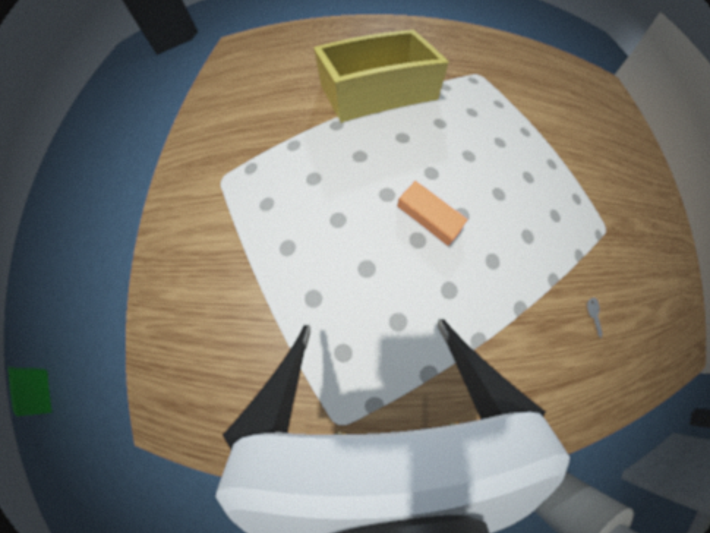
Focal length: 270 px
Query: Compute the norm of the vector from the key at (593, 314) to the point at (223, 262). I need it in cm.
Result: 36 cm.
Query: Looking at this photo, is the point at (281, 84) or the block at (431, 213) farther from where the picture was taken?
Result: The point at (281, 84).
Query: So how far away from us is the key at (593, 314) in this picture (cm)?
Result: 19 cm.
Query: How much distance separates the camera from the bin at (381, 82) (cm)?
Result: 21 cm.
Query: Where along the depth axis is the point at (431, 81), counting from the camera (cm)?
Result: 22 cm.
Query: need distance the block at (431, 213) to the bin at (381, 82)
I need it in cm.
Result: 14 cm.
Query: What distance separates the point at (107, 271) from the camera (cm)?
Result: 118 cm.
